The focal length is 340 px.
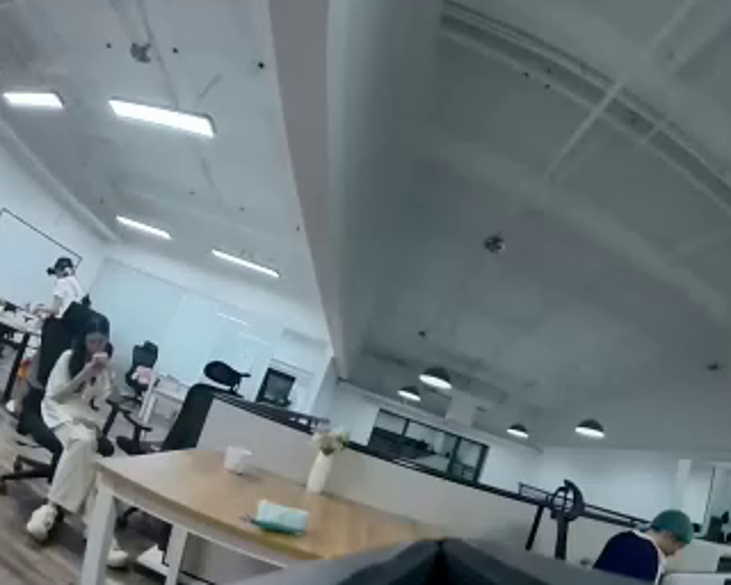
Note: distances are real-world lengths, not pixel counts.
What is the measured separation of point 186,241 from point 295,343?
2.714 metres

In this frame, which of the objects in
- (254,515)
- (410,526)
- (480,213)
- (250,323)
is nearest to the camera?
(254,515)

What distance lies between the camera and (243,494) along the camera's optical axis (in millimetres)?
978

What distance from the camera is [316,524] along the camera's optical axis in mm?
925

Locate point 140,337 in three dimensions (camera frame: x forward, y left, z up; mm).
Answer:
(5476, 3776, -589)

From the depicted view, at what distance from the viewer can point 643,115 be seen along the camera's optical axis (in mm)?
1599

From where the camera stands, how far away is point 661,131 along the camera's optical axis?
1.668m

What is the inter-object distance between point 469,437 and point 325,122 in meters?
5.521

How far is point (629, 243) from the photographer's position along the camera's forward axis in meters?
2.776

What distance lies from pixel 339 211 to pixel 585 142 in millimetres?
1942

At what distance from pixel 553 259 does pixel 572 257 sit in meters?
0.208

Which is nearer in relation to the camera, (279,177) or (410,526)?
(410,526)

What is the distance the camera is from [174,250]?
6045 mm

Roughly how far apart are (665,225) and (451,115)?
6.934 ft

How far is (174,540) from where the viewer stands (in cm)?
126.7

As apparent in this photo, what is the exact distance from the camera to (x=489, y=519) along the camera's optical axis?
137.8 centimetres

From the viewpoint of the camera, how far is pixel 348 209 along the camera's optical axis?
232.2 cm

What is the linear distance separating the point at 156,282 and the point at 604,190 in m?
6.515

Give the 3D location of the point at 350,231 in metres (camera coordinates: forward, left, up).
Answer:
(2.611, 0.112, 0.445)

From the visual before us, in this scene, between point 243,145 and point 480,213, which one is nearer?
point 480,213

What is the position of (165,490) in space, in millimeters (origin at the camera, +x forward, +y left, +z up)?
(764, 541, -475)

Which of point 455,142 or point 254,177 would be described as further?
point 254,177

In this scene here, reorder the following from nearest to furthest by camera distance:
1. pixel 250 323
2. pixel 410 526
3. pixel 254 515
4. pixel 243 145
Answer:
1. pixel 254 515
2. pixel 410 526
3. pixel 243 145
4. pixel 250 323
